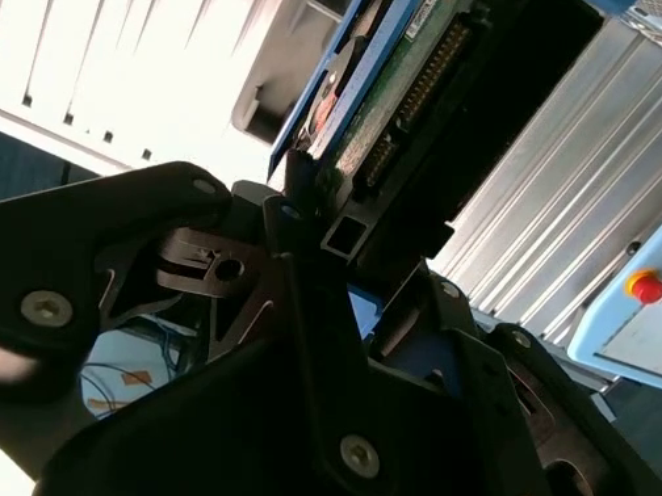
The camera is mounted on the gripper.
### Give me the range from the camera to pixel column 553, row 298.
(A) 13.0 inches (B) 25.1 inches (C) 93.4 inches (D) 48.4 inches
B

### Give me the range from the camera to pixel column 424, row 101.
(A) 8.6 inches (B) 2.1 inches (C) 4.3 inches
C

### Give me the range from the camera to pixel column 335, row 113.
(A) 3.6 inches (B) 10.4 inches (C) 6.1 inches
C

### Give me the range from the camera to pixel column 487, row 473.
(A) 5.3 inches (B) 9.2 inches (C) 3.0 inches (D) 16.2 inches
C

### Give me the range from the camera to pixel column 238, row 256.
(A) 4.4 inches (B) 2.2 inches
A

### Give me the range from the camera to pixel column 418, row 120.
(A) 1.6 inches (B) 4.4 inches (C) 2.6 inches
B

